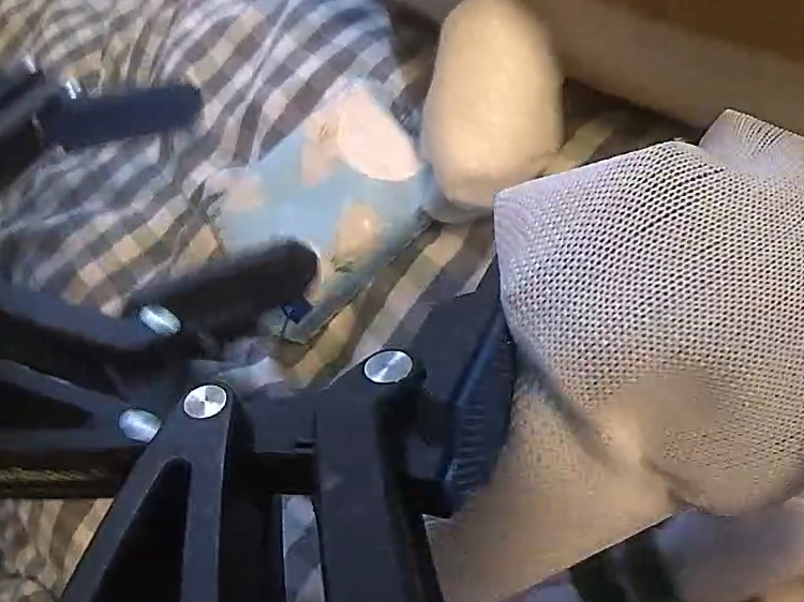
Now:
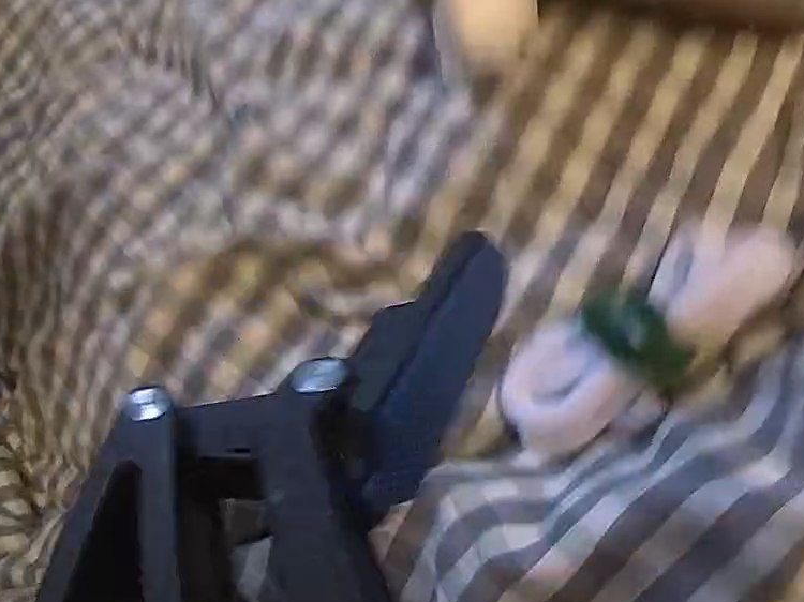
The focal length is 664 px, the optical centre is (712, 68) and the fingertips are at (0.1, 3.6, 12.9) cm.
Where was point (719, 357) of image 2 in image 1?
out of view
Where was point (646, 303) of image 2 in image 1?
[649, 558]
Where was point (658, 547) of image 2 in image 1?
out of view
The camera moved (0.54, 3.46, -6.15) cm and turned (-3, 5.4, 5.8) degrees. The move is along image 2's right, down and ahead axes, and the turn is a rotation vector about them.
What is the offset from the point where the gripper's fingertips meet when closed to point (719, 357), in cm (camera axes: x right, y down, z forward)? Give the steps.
Match in image 1: out of view, so can't triangulate
Estimated depth ≈ 18.3 cm
Right of the camera ≈ 0.2 cm
Down from the camera ≈ 8.5 cm
Offset = (right, down, depth) − fingertips = (0.2, 8.5, 18.3) − (0.1, 3.6, 12.9) = (0.1, 4.9, 5.4) cm
Between the fingers? no
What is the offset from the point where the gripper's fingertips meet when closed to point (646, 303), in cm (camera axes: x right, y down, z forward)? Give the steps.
Match in image 1: (649, 558)
Lens distortion: too large to triangulate
Estimated depth ≈ 17.9 cm
Right of the camera ≈ -1.9 cm
Down from the camera ≈ 6.7 cm
Offset = (right, down, depth) − fingertips = (-1.9, 6.7, 17.9) − (0.1, 3.6, 12.9) = (-2.0, 3.1, 5.0) cm
Between the fingers? no
